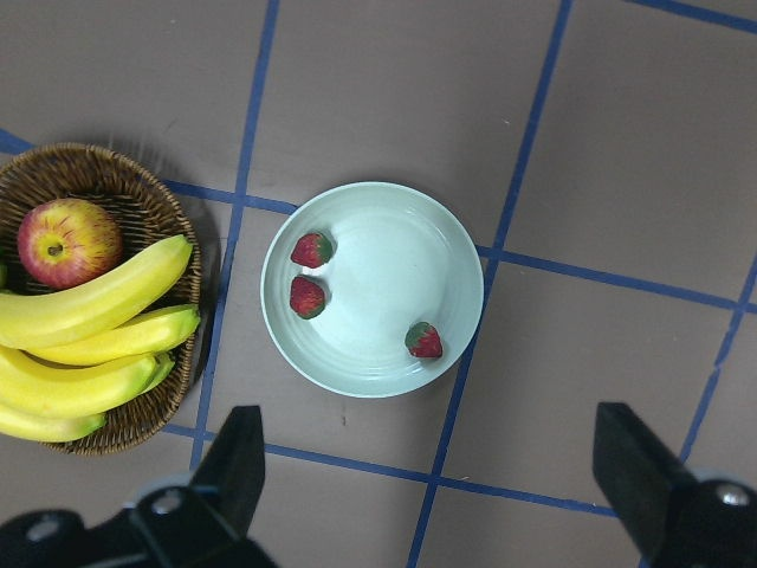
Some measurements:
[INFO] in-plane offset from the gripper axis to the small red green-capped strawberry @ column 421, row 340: Right 11 mm, then down 82 mm.
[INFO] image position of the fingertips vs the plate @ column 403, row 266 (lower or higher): Lower.
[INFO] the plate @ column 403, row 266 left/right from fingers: Left 5 mm.
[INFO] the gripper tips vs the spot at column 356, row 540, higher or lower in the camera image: Higher.
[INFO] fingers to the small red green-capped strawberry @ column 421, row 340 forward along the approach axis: 326 mm.
